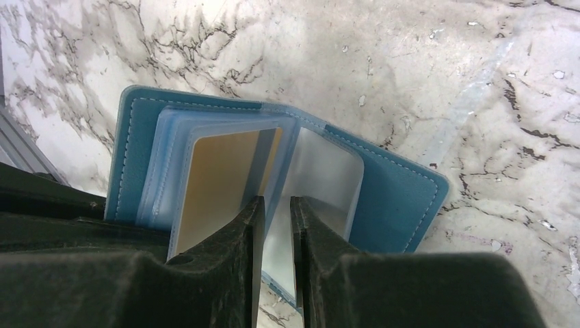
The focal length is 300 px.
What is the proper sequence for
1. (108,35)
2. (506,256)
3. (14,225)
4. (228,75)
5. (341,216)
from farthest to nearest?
(108,35), (228,75), (341,216), (506,256), (14,225)

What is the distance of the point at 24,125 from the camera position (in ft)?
1.252

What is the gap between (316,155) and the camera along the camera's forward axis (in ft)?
0.473

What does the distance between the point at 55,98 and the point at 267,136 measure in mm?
306

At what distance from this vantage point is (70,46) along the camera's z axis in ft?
0.893

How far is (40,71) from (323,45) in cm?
34.9

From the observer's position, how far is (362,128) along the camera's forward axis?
13.0cm

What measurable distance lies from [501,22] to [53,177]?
438 mm

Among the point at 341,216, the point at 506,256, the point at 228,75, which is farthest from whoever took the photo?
the point at 228,75

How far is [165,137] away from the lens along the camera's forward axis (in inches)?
3.96

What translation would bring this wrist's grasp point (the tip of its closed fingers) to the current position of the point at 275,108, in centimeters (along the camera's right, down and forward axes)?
(-0.1, -4.8, 0.3)

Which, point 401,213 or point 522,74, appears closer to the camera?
point 522,74

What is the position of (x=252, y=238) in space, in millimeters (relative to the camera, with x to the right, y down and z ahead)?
(-13, 24, 98)

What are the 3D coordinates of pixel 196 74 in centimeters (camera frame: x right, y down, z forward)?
(-5.9, -5.7, 18.3)

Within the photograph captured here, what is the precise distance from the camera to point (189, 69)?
0.186 metres

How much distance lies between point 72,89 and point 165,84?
0.152m

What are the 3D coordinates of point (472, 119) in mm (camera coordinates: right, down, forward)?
(65, -17, 106)

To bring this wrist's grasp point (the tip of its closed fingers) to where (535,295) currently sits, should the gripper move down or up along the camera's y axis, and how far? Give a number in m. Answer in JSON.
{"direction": "down", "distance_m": 0.028}

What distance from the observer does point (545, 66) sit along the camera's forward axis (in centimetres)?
9.3

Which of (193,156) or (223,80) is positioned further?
(223,80)

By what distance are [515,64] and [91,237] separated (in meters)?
0.153

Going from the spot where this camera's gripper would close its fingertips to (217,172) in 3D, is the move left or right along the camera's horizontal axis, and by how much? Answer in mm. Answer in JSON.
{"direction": "left", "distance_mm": 22}

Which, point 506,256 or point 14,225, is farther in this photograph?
point 506,256

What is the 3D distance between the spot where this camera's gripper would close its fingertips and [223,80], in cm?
7.9

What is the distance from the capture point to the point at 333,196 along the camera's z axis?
14.3 cm

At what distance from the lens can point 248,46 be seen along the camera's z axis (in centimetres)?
15.7

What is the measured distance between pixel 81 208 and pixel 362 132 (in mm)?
113
